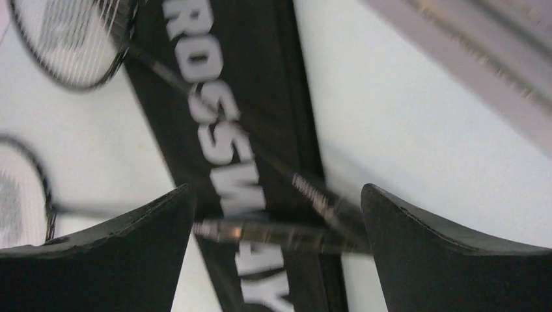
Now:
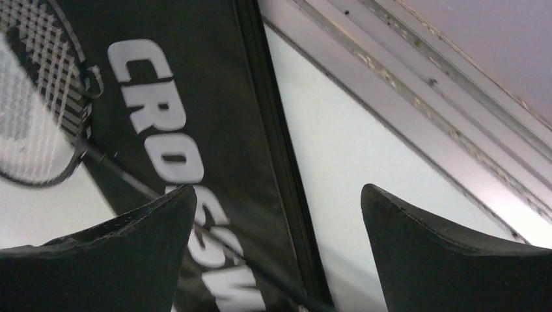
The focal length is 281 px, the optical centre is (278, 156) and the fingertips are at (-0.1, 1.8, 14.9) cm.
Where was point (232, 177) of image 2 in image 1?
[246, 72]
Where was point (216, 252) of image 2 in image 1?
[225, 147]
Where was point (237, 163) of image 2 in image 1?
[252, 59]
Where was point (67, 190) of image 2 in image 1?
[107, 92]
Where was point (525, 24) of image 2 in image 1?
out of view
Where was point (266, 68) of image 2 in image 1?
out of view
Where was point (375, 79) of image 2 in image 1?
out of view
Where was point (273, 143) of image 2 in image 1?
[285, 38]
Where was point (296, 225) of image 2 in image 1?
[299, 116]
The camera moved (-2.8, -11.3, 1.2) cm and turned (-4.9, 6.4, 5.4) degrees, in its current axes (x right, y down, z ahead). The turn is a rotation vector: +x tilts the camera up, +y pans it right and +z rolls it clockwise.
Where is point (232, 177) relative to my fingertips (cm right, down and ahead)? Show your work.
In image 1: (246, 72)
Lens distortion: small
Corrected for the turn = (246, 72) rotated by (4.9, -6.4, -5.4) degrees = (203, 48)
Disparity in y = 48 - 177 = -129 px
Pixels from centre = 48 - 156 = -108 px
Depth = (focal length × move down - pixels from centre × move ahead) / disparity = (281 × (-11.3) - (-108) × 1.2) / (-129) = (-3175.3 - (-129.6)) / (-129) = -3045.7 / (-129) = 23.6 cm
Right of the camera = (x - centre x) × depth / focal length = (232 - 278) × 23.6 / 281 = -3.9 cm
Down from the camera = (y - centre y) × depth / focal length = (177 - 156) × 23.6 / 281 = 1.8 cm
From the fingertips = (right, down, depth) - fingertips = (-3.9, 1.8, 23.6) - (-0.1, 1.8, 14.9) = (-3.8, 0.0, 8.7) cm
Between the fingers? no
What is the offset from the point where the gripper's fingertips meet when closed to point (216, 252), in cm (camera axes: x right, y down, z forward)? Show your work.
In image 1: (225, 147)
Lens distortion: small
Corrected for the turn = (225, 147) rotated by (4.9, -6.4, -5.4) degrees = (189, 129)
Disparity in y = 129 - 252 = -123 px
Pixels from centre = 129 - 156 = -27 px
Depth = (focal length × move down - pixels from centre × move ahead) / disparity = (281 × (-11.3) - (-27) × 1.2) / (-123) = (-3175.3 - (-32.4)) / (-123) = -3142.9 / (-123) = 25.6 cm
Right of the camera = (x - centre x) × depth / focal length = (216 - 278) × 25.6 / 281 = -5.6 cm
Down from the camera = (y - centre y) × depth / focal length = (252 - 156) × 25.6 / 281 = 8.7 cm
From the fingertips = (right, down, depth) - fingertips = (-5.6, 8.7, 25.6) - (-0.1, 1.8, 14.9) = (-5.5, 6.9, 10.7) cm
Between the fingers? no
